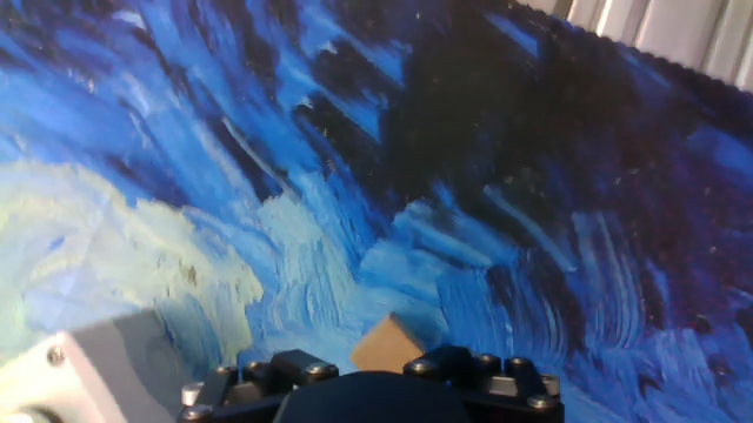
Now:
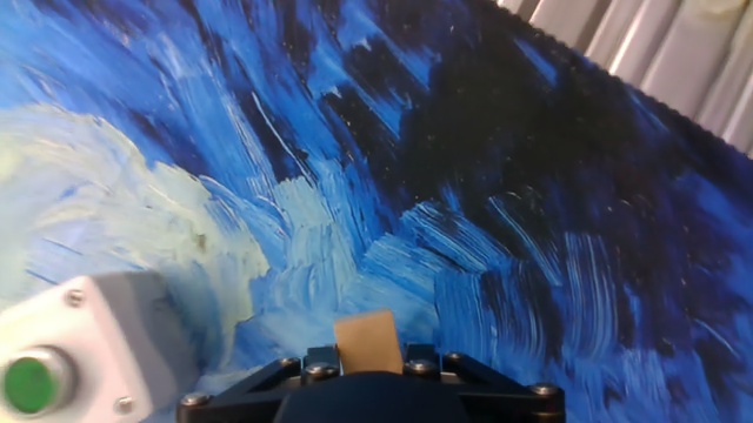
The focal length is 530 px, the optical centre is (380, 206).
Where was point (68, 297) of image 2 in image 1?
[50, 356]
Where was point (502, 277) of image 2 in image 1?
[511, 270]
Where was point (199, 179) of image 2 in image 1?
[181, 211]
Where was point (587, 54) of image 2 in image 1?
[569, 18]
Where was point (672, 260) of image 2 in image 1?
[696, 227]
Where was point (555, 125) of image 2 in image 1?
[545, 99]
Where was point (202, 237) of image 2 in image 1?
[192, 270]
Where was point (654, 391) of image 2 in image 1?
[696, 374]
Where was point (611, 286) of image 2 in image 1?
[631, 264]
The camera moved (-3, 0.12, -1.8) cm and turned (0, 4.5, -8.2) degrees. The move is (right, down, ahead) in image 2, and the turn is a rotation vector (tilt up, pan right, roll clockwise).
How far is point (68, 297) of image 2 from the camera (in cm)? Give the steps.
Match in image 1: (50, 356)
Lens distortion: small
Without the rotation = (50, 356) rotated by (0, -4.5, 8.2) degrees = (-30, 310)
Disparity in x = -30 - 68 = -98 px
Pixels from centre = -30 - 380 = -410 px
Depth = (focal length * move right - pixels from centre * move ahead) / disparity = (530 * (-3) - (-410) * (-1.8)) / (-98) = (-1590 - 738) / (-98) = -2328 / (-98) = 23.8 cm
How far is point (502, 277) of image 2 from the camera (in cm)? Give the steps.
Match in image 1: (511, 270)
Lens distortion: small
Without the rotation = (511, 270) rotated by (0, -4.5, 8.2) degrees = (457, 284)
Disparity in x = 457 - 502 = -45 px
Pixels from centre = 457 - 380 = 77 px
Depth = (focal length * move right - pixels from centre * move ahead) / disparity = (530 * (-3) - 77 * (-1.8)) / (-45) = (-1590 - (-138.6)) / (-45) = -1451.4 / (-45) = 32.3 cm
